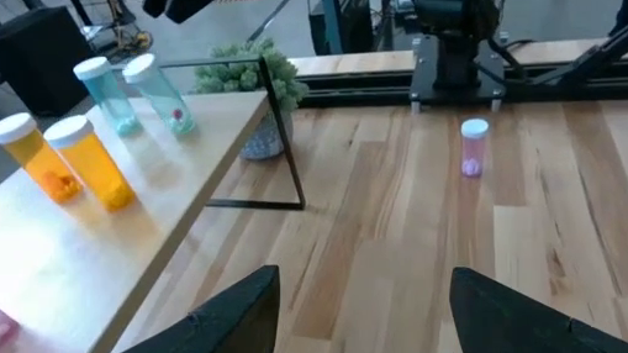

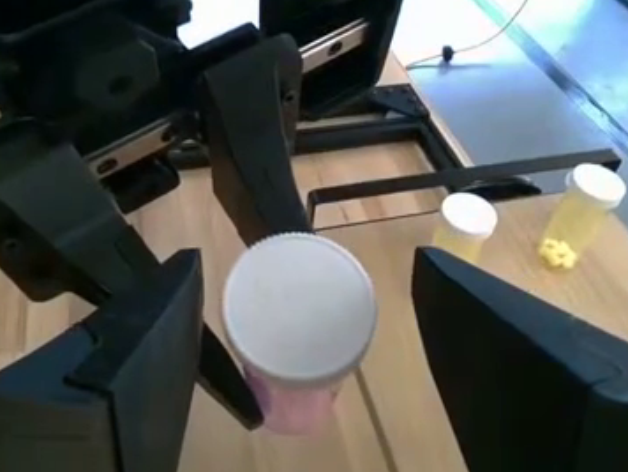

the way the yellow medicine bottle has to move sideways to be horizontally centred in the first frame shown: right.
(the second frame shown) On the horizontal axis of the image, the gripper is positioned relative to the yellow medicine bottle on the left.
